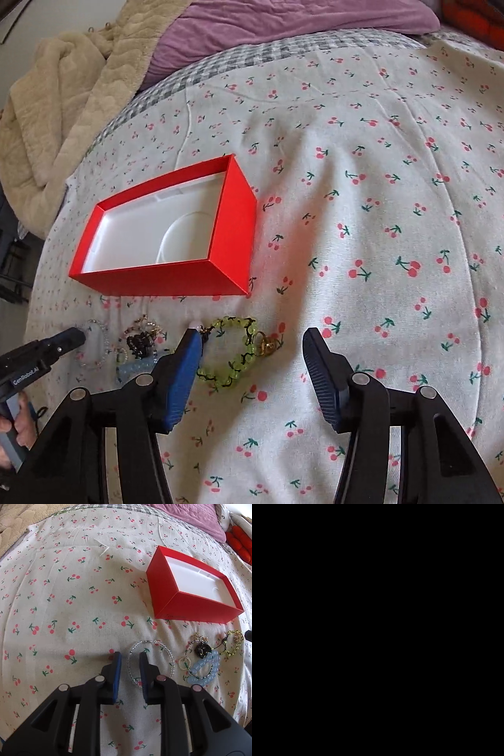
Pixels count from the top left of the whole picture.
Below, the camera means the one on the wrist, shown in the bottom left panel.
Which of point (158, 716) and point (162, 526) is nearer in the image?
point (158, 716)

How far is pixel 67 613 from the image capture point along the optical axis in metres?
0.129

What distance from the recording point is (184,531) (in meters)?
0.250

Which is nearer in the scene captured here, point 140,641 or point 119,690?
point 119,690

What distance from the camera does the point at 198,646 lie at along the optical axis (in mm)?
150

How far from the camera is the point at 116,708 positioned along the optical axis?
0.104 m

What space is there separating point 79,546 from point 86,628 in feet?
0.545

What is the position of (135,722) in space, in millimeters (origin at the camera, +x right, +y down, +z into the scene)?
(9, 99, 100)

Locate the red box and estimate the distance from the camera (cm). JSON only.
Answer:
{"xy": [175, 601], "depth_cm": 11.7}

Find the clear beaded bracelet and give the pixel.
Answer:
[150,659]

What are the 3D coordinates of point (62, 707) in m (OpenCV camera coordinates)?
(-0.035, 0.043, 0.049)

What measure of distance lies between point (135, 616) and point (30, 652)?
0.442 feet

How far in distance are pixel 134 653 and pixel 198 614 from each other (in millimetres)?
105

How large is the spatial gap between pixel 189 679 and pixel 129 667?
8.6 cm

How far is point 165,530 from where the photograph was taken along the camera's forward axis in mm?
240

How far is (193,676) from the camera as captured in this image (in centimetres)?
13.6

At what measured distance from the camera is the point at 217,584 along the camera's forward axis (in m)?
0.170

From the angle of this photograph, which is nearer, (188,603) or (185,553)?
(188,603)

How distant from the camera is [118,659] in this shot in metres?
0.108
